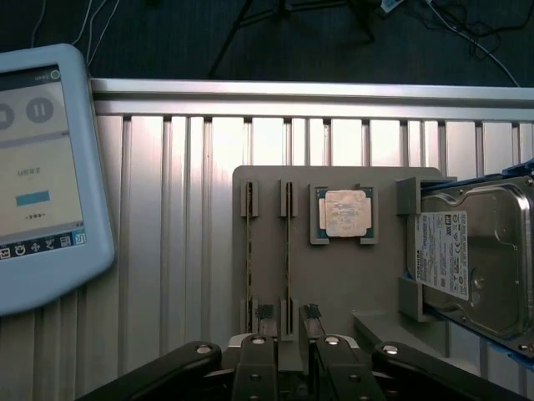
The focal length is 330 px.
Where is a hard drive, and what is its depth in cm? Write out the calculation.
Location: (471, 233)
Edge pixels: (471, 184), (471, 329)
Apparent size = 329 - 184 = 145 px
Actual size: about 10.0 cm
Distance from the camera = focal length * actual size / apparent size = 330 * 10.0 / 145 = 22.8 cm
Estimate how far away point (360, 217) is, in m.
0.306
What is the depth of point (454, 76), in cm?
120.4
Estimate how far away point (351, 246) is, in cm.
31.7
